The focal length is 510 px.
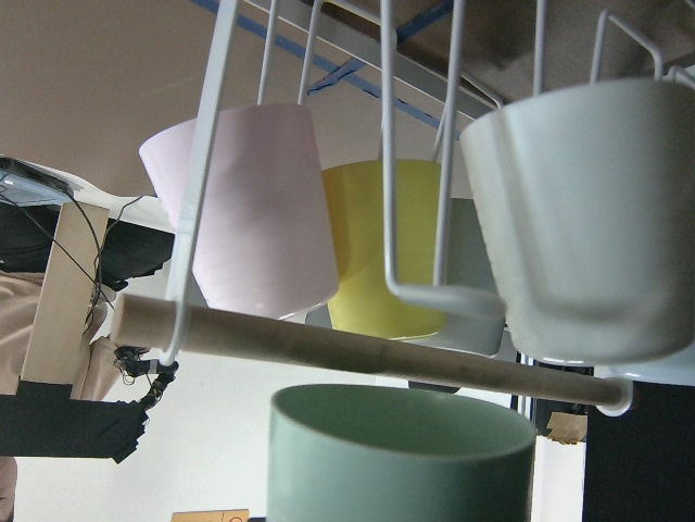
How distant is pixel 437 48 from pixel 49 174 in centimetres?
90.5

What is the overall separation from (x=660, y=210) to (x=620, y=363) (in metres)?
0.047

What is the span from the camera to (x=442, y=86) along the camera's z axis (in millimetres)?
300

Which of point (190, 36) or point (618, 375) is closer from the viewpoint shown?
point (618, 375)

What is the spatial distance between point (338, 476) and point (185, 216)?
0.080 metres

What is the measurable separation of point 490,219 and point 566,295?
0.114 ft

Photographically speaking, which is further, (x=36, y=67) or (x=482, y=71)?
(x=36, y=67)

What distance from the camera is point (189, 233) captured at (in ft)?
0.448

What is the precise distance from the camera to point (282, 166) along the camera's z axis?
0.608 feet

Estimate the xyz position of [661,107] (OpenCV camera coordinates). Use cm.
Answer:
(8.7, -4.3, 13.9)

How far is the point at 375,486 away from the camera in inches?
4.21

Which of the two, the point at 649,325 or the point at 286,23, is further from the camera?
the point at 286,23

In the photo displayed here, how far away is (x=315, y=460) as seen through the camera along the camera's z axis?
11.3 centimetres

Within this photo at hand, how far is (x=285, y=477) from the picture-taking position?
11.9 cm

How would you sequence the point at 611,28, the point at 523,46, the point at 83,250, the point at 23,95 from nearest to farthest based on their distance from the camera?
the point at 611,28
the point at 523,46
the point at 23,95
the point at 83,250

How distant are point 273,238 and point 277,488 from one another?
9.5 cm

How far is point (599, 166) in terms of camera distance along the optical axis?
0.143m

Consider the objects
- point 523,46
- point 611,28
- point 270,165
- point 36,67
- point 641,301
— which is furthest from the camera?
point 36,67

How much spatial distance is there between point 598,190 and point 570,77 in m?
0.173

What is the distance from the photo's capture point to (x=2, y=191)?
970 mm

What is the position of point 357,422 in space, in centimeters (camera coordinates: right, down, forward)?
(0.3, 5.0, 15.8)

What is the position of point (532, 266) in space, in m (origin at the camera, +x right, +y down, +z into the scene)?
(0.059, 0.001, 0.161)

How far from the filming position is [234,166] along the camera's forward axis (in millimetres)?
179
